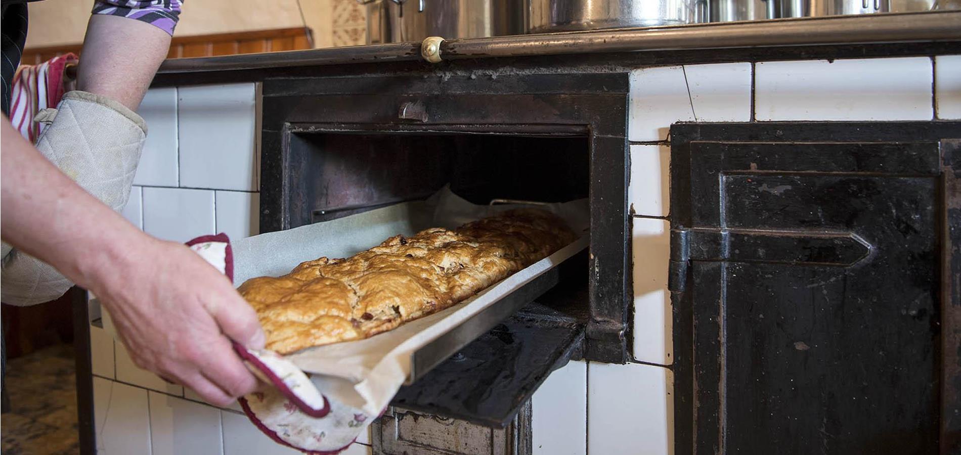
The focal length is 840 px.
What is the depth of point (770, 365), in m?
0.892
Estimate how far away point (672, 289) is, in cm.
91.2
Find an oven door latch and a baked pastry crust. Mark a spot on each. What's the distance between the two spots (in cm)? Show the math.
Oven door latch: pixel (762, 248), depth ≈ 87.5 cm
Baked pastry crust: pixel (400, 278), depth ≈ 90.9 cm
Gap in the image plane ≈ 38.2 cm
Depth gap = 90.9 - 87.5 = 3.4 cm
Straight-line distance = √(gap in the image plane² + depth gap²) = √(38.2² + 3.4²) = 38.4 cm
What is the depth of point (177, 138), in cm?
124.4
